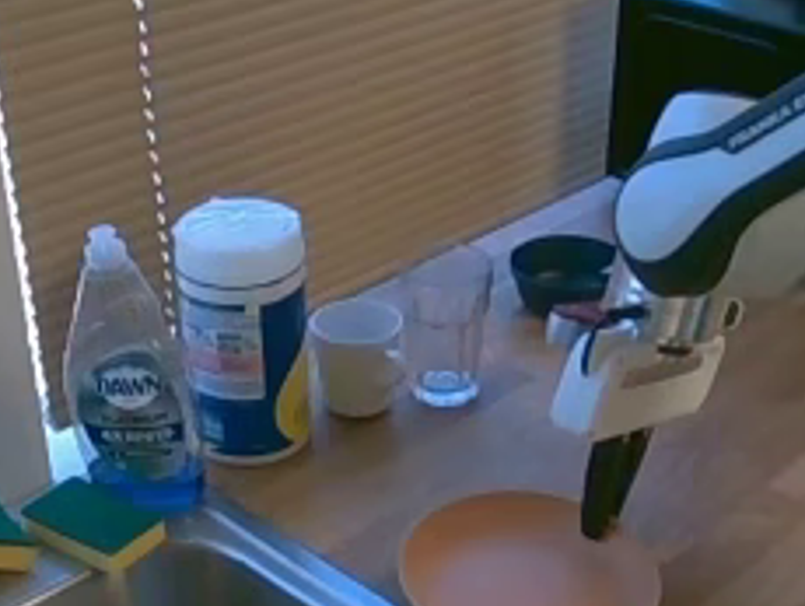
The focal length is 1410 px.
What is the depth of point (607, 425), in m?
1.014
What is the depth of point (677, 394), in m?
1.094
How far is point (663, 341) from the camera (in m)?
1.034
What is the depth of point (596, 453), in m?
1.077
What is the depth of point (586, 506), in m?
1.097
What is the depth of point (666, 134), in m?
1.000
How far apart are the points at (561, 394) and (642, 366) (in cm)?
7.2
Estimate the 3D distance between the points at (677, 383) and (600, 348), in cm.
12.6
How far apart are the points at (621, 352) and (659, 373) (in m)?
0.083
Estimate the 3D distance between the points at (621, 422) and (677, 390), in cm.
8.5
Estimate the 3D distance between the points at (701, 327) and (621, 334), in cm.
6.4
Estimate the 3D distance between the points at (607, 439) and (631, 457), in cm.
3.9
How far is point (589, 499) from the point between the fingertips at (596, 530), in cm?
3.4
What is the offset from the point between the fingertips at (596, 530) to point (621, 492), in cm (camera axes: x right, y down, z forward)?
1.7, -3.1, -1.1
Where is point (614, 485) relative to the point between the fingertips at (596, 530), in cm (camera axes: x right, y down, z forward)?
0.8, -3.9, -3.2
